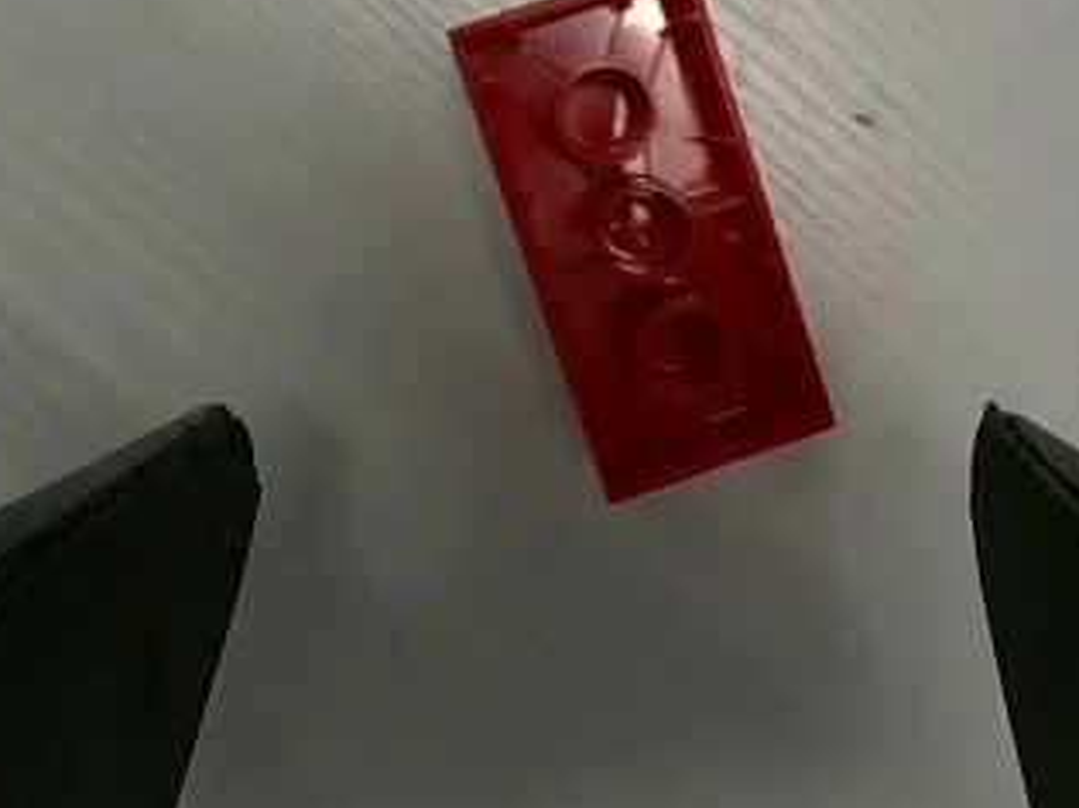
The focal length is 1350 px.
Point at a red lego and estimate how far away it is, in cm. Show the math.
Position in the image: (608, 118)
Opposite edges: (530, 267), (757, 191)
Size in pixels = √((757 − 530)² + (267 − 191)²) = 239 px
True size ≈ 3.0 cm
Depth = focal length × true size / size in pixels = 1350 × 3.0 / 239 = 16.9 cm
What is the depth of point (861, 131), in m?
0.19
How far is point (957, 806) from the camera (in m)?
0.21
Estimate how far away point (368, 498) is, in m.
0.19
